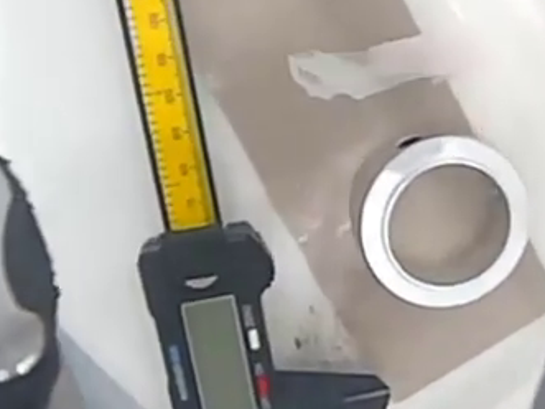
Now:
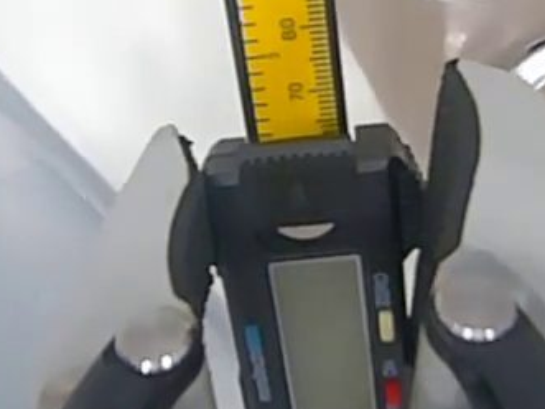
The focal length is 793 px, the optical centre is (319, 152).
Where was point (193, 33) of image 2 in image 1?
[88, 122]
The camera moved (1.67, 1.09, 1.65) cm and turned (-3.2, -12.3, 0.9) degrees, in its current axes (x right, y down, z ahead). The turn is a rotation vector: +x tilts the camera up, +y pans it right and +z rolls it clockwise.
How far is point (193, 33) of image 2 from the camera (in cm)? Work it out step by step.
In image 1: (88, 122)
Lens distortion: small
With the camera's turn undone = (88, 122) rotated by (3.2, 12.3, -0.9) degrees = (263, 82)
Shift in x = 263 - 193 = 70 px
Pixels from centre = 263 - 319 = -56 px
Depth = (focal length × move right - pixels from centre × move ahead) / shift = (793 × 1.67 - (-56) × 1.65) / 70 = (1324.31 - (-92.4)) / 70 = 1416.71 / 70 = 20.2 cm
